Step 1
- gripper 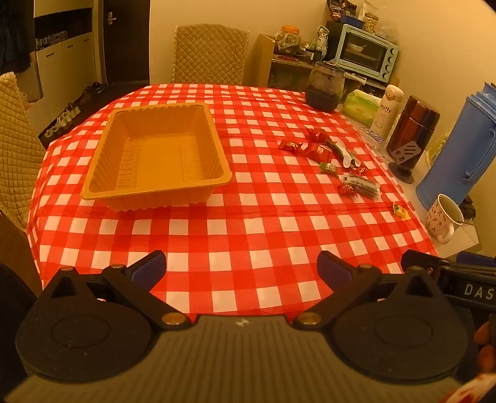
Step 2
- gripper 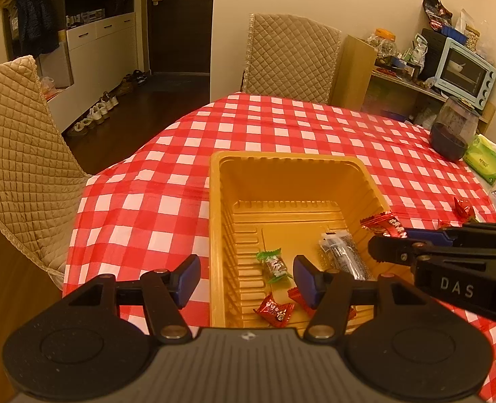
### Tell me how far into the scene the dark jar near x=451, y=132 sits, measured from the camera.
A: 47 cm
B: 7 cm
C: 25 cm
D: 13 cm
A

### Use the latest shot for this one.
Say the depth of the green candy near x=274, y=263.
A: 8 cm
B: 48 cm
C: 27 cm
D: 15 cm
C

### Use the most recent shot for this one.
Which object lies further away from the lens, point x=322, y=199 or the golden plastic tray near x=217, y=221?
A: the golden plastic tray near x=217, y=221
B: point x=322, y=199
B

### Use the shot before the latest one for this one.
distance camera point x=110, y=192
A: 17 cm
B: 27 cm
B

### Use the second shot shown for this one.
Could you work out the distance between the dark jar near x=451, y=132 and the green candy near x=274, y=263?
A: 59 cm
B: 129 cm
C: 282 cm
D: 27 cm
A

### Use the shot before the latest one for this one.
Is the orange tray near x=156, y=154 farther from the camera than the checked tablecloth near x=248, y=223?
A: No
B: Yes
B

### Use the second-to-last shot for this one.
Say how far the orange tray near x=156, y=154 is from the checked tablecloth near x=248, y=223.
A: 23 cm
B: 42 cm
A

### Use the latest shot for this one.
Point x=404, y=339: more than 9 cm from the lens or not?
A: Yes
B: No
B

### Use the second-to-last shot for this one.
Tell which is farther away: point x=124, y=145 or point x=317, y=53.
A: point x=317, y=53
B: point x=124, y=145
A

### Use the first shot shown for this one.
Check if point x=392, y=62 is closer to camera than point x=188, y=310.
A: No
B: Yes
A

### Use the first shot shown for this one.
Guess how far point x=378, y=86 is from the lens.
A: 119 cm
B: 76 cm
A

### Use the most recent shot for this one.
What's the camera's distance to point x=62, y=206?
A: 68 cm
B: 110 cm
A

